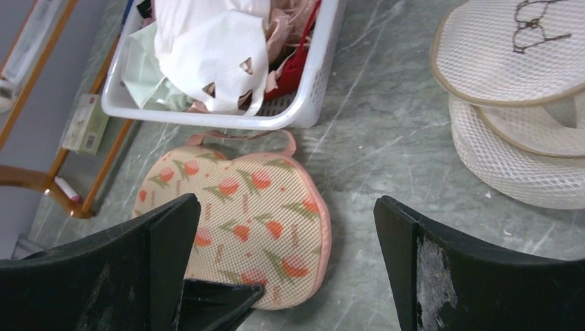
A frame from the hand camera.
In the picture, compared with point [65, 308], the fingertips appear higher.
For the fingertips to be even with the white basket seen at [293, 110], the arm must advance 13 cm.
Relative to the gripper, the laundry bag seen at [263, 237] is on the left.
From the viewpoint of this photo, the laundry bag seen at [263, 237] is 33 cm away.
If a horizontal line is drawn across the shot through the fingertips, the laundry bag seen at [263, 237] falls below it.
